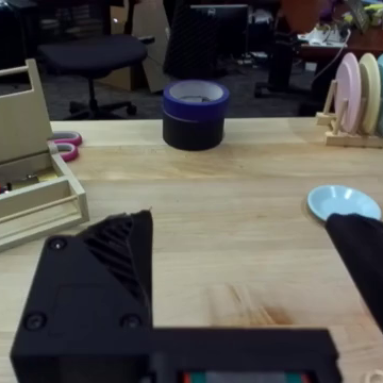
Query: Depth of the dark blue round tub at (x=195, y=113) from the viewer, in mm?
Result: 541 millimeters
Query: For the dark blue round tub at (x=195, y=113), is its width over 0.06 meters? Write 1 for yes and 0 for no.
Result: 1
